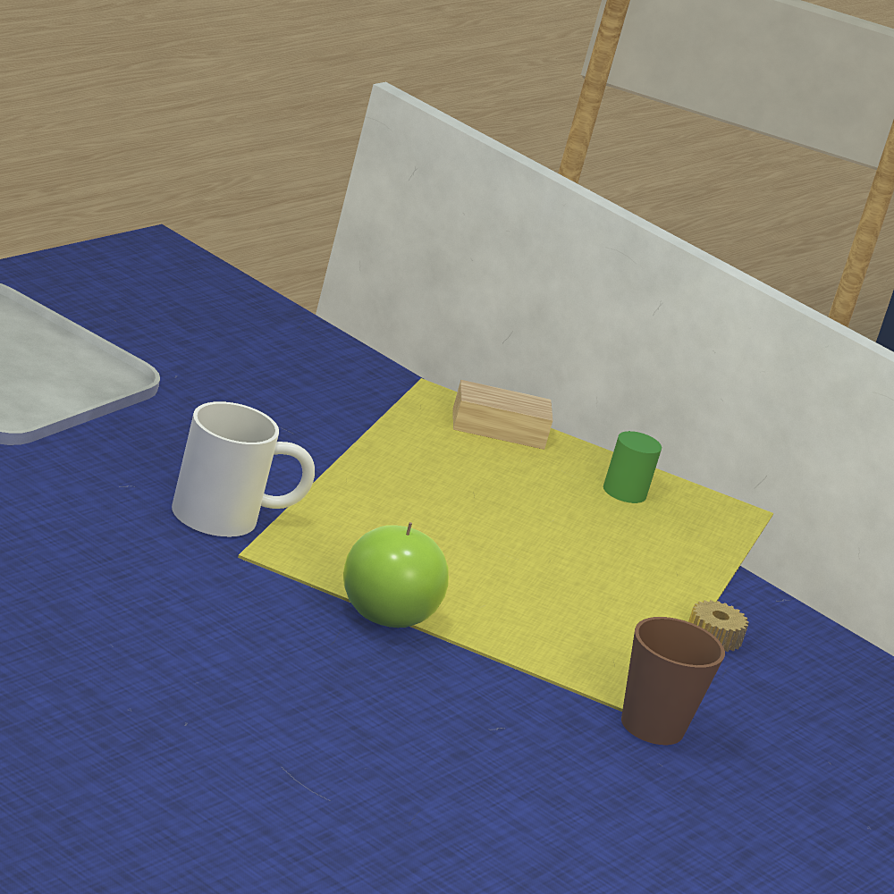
[request] What depth does the camera see the gear located at x=721, y=622 at, in m? Digits only.
[reply] 2.49
[request] Looking at this photo, what's the depth of the point at x=881, y=528, in m? Digits only.
[reply] 2.89
[request] Verify: the cup located at x=668, y=678 has smaller depth from the camera than the cylinder located at x=632, y=467.
[reply] Yes
